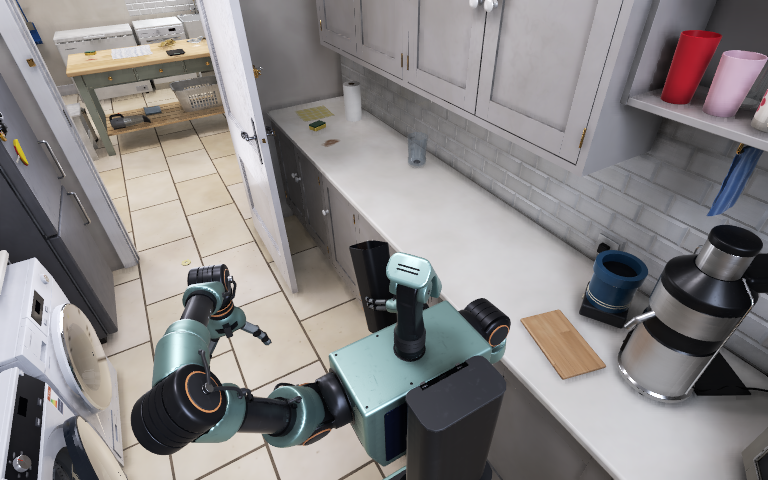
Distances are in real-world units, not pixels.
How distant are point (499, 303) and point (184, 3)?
6.965 metres

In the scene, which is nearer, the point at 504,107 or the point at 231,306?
the point at 231,306

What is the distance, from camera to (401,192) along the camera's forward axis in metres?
2.072

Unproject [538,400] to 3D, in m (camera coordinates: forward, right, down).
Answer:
(1.251, 0.459, 0.477)

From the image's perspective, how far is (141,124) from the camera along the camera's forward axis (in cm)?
464.1

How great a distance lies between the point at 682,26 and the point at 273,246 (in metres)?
2.433

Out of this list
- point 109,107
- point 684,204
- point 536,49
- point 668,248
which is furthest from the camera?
point 109,107

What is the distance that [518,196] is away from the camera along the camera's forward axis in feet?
6.199

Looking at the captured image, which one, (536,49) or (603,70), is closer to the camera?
(603,70)

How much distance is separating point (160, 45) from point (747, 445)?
563.1 centimetres

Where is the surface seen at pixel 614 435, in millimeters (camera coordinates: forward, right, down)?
(1096, 600, 509)

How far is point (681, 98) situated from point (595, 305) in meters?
0.661

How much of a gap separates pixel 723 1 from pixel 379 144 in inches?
67.35

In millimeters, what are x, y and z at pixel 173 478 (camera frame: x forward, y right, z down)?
(1902, -951, 1077)

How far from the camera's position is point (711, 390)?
118.5cm

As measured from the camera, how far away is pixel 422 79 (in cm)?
170.6

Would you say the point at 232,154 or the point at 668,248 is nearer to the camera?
the point at 668,248

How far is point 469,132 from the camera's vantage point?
2.048 m

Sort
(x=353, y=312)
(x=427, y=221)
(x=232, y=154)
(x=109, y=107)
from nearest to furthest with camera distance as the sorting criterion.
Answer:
(x=427, y=221) → (x=353, y=312) → (x=232, y=154) → (x=109, y=107)

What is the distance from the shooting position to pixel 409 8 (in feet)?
5.348

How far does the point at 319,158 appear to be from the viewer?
7.813 feet

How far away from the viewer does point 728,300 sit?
93.9 centimetres

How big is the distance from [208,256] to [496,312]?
2652mm
